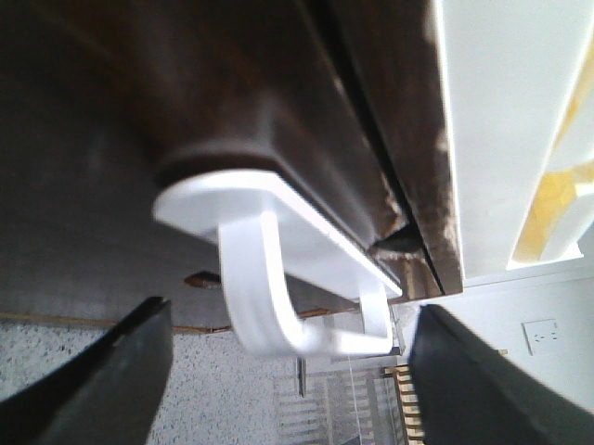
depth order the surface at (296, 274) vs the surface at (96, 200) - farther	the surface at (296, 274)
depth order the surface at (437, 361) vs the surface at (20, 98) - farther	the surface at (437, 361)
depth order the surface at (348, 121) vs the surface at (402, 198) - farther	the surface at (402, 198)
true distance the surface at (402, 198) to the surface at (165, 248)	7.1 centimetres
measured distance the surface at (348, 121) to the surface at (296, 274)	9.2 centimetres
